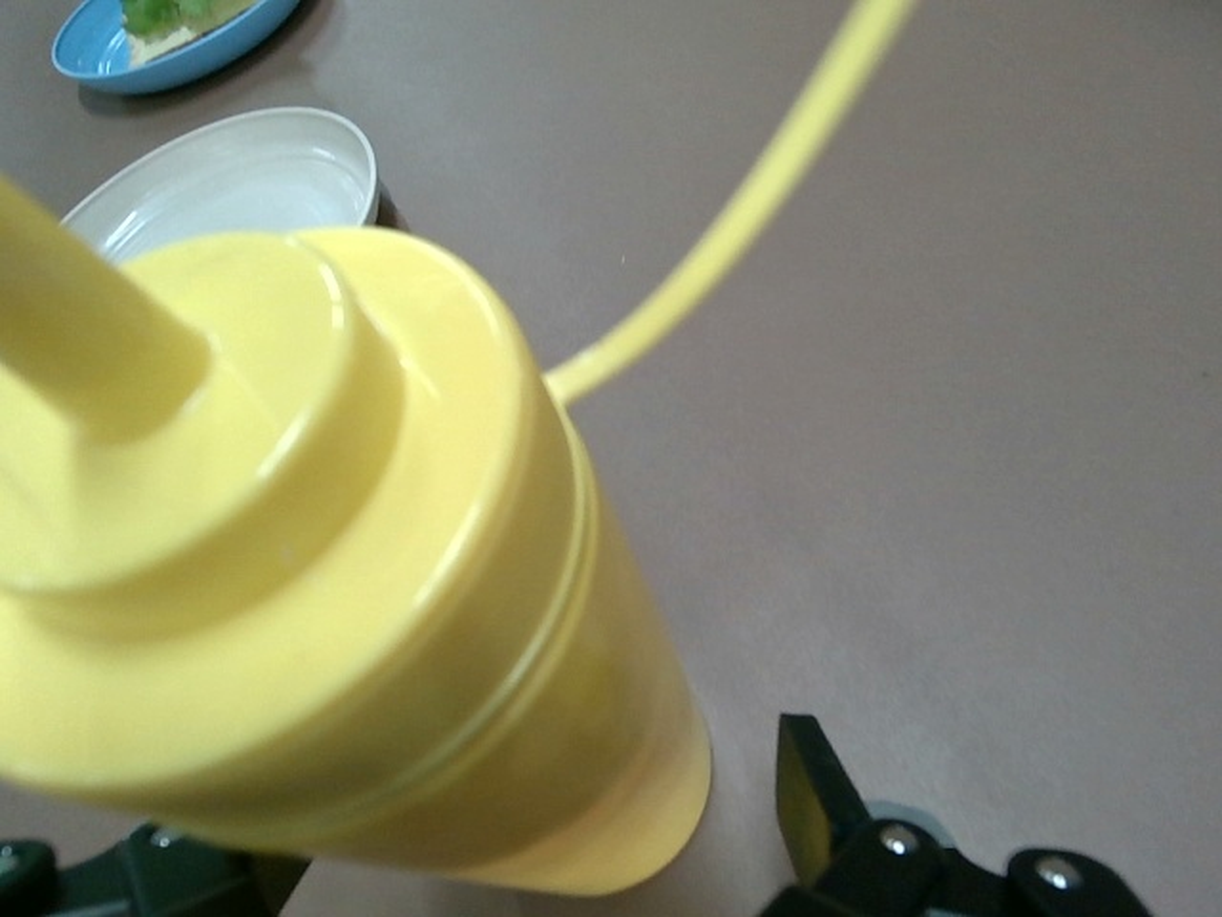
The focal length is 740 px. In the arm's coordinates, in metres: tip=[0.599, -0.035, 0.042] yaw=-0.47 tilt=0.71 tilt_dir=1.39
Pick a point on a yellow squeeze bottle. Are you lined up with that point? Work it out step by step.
Yellow squeeze bottle: pixel (329, 610)
Going straight down, the gripper lands at: (567, 730)
Offset right in the image ≈ 0.013 m, after correcting for the viewing angle (in raw pixels, the point is left of the landing spot)
Offset up in the image ≈ -0.014 m, after correcting for the viewing angle (in raw pixels, the point is above the landing spot)
Image right, in the arm's axes = (cos(yaw), sin(yaw)) = (cos(-0.47), sin(-0.47)) = (0.892, -0.453)
Image up, in the arm's axes = (-sin(yaw), cos(yaw)) = (0.453, 0.892)
Move = offset right × image right + offset up × image up = 0.013 × (0.892, -0.453) + (-0.014) × (0.453, 0.892) = (0.005, -0.018) m
Goal = tip + move = (0.599, -0.035) + (0.005, -0.018) = (0.604, -0.053) m
Length of the move = √(0.005² + (-0.018)²) = 0.019 m
Lined up (within 0.02 m)? 0.019 < 0.02, so yes
